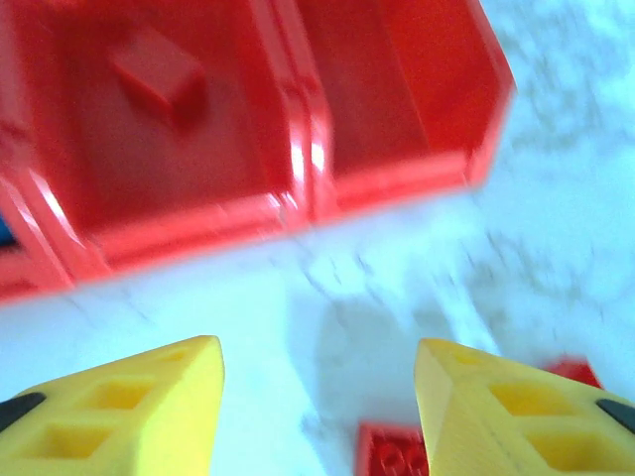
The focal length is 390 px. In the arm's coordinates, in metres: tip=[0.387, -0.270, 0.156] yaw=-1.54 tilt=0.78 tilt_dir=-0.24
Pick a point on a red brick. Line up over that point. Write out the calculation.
Red brick: at (154, 69)
Where the gripper would land: (258, 338)
Offset right in the picture ≈ -0.068 m
Offset up in the picture ≈ 0.144 m
Picture right, in the arm's axes = (cos(yaw), sin(yaw)) = (cos(-1.54), sin(-1.54)) = (0.031, -1.000)
Picture up, in the arm's axes = (-sin(yaw), cos(yaw)) = (1.000, 0.031)
Move = offset right × picture right + offset up × picture up = -0.068 × (0.031, -1.000) + 0.144 × (1.000, 0.031) = (0.142, 0.072) m
New position = tip + move = (0.387, -0.270) + (0.142, 0.072) = (0.529, -0.198) m
Length of the move = √(0.142² + 0.072²) = 0.159 m
Already lined up (within 0.02 m)? 0.159 ≥ 0.02, so no
